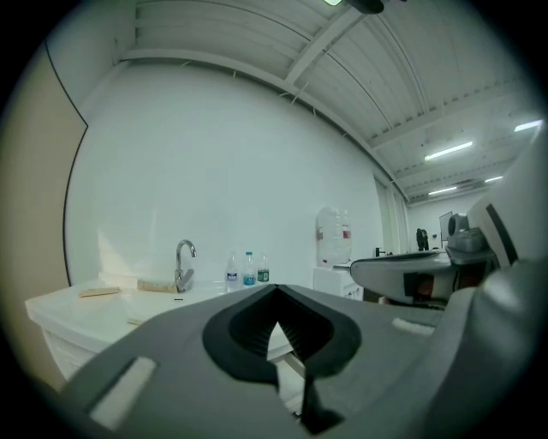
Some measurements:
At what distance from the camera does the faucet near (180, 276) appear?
512 mm.
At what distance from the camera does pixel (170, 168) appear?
615 mm.
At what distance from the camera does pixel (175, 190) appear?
623 mm.
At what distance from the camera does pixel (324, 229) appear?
994 mm.
